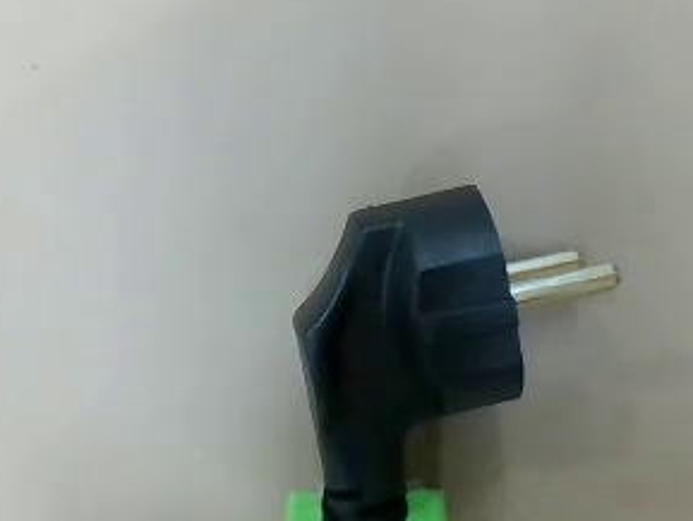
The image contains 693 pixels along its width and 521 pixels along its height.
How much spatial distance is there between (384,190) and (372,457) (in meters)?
0.054

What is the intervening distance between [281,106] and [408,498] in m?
0.074

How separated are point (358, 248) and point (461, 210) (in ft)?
0.052

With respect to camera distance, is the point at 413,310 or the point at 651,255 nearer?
the point at 413,310

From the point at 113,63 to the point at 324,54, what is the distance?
4.1 centimetres

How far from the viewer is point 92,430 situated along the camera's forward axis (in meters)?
0.161

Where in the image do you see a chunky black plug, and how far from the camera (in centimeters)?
(408, 318), 12.2 centimeters

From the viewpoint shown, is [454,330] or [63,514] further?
[63,514]

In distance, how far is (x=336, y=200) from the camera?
6.27 inches

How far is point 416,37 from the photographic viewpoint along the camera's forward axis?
0.159 meters

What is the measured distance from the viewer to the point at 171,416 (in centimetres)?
16.0

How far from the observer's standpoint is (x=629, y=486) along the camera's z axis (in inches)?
6.21

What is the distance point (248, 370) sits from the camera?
160 mm

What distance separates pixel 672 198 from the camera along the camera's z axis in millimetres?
157

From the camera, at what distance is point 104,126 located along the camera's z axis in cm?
16.1

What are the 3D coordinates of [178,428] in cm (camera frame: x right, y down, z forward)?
(-3.2, 3.2, 16.0)

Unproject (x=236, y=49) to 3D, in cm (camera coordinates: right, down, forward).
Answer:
(-2.1, -4.0, 16.0)
